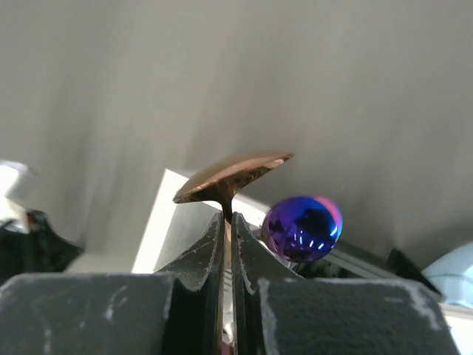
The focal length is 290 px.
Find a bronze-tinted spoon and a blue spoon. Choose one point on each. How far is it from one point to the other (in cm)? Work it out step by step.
Bronze-tinted spoon: pixel (233, 172), depth: about 12.3 cm
Blue spoon: pixel (303, 228), depth: about 16.6 cm
Offset across the image: about 5.0 cm
Depth offset = 16.6 - 12.3 = 4.3 cm
Total distance = sqrt(offset across the image^2 + depth offset^2) = sqrt(5.0^2 + 4.3^2) = 6.6 cm
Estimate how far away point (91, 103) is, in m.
0.42
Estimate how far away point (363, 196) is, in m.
0.31
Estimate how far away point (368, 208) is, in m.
0.31
